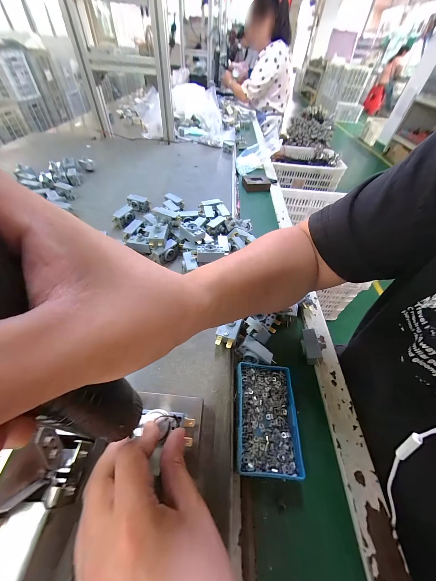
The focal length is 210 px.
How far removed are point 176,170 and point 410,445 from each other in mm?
731

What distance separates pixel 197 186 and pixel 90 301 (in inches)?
23.51

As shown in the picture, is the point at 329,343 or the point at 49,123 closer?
the point at 329,343

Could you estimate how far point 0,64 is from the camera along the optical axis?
1.415m

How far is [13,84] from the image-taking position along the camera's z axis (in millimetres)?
1514

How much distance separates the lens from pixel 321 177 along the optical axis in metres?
1.242

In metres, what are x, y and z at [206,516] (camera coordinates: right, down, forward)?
(-0.007, 0.143, 0.132)

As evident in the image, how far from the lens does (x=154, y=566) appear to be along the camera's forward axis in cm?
9.9

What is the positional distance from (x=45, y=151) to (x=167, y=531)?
1.022m

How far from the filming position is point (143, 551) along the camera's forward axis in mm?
102

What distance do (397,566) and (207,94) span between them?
1.316m

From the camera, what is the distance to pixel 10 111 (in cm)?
153.7

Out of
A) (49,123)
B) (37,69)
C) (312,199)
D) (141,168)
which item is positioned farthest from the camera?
(49,123)

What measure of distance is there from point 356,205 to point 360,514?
1.025 feet

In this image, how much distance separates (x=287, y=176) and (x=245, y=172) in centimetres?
64.7

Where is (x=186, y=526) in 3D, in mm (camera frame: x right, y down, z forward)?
(-18, 133, 118)

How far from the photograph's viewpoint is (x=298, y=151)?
4.646ft

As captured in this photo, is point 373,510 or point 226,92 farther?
point 226,92

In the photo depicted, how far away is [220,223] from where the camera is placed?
43.4 centimetres

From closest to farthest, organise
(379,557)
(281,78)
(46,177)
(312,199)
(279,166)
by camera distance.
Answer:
(379,557) → (46,177) → (312,199) → (279,166) → (281,78)

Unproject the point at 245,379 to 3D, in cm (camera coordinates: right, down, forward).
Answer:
(3.6, 12.0, 28.1)

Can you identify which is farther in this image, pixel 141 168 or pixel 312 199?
pixel 312 199

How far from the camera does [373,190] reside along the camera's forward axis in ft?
0.669
